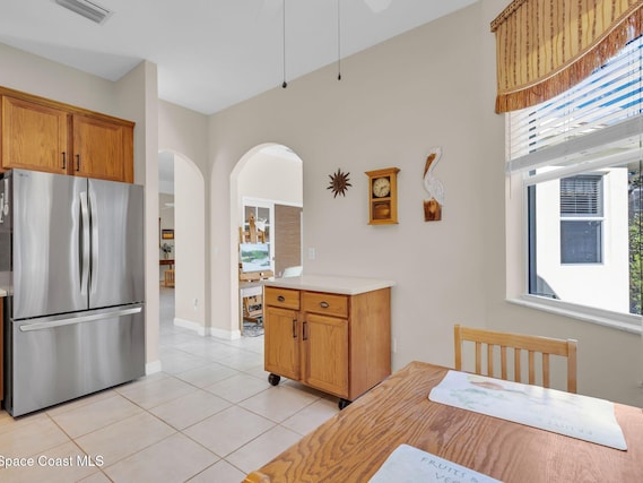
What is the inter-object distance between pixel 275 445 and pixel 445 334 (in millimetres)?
1444

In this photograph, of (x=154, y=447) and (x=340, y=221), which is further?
(x=340, y=221)

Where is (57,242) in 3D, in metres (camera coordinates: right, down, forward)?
(-2.00, 0.01, 2.54)

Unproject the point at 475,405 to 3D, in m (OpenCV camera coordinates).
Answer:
(0.46, 0.49, 1.04)

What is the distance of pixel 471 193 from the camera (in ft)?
8.22

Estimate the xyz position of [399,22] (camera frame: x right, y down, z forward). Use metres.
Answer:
(0.61, -1.71, 2.69)

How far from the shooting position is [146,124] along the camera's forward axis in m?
3.18

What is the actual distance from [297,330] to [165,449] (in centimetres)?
117

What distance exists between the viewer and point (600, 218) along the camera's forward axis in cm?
184

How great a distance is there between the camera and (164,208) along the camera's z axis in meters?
10.2

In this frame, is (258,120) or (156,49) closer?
(156,49)

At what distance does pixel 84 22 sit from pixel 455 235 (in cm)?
330

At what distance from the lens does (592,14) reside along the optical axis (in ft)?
5.21

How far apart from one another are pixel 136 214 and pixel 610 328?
3.38 meters

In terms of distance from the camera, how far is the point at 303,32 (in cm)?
279

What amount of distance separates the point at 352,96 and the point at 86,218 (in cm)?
248

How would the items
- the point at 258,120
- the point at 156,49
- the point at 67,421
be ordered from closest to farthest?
the point at 67,421 → the point at 156,49 → the point at 258,120

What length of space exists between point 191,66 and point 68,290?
90.7 inches

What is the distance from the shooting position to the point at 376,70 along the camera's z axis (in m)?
2.98

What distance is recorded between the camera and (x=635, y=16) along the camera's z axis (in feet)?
4.60

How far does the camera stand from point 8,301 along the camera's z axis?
94.6 inches

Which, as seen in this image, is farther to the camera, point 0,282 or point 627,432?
point 0,282

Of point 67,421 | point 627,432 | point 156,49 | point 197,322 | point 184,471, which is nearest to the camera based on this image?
point 627,432
